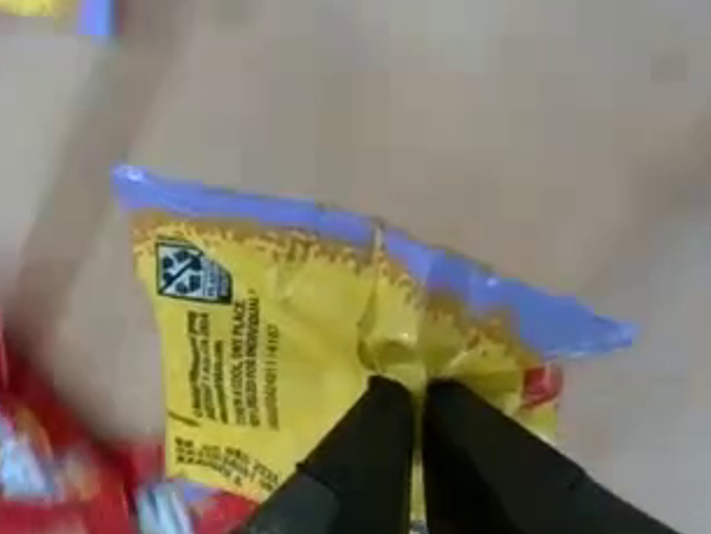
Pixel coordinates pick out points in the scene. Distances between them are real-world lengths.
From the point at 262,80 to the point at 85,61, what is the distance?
0.043 meters

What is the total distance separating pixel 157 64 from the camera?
6.54 inches

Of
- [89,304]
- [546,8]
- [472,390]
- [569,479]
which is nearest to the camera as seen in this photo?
[569,479]

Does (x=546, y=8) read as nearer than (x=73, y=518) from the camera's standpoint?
Yes

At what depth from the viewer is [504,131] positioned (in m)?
0.156

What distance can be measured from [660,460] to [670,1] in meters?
0.101

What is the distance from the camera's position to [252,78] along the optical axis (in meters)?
0.163

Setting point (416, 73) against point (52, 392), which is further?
point (52, 392)

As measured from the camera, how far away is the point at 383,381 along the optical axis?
10.0cm

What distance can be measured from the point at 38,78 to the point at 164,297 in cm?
8.6

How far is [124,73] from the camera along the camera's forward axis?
16.9 centimetres

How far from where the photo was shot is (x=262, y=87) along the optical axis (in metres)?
0.163

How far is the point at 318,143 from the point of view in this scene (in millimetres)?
165

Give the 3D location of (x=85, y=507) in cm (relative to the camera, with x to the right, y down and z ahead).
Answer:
(-7.4, 6.6, 20.2)

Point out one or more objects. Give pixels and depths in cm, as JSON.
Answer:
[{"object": "yellow crinkled foil candy packet", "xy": [294, 353], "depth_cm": 11.1}]

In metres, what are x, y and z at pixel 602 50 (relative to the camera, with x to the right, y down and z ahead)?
(0.047, -0.041, 0.146)

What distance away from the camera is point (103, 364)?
20.0 cm

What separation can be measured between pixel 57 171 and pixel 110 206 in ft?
0.052
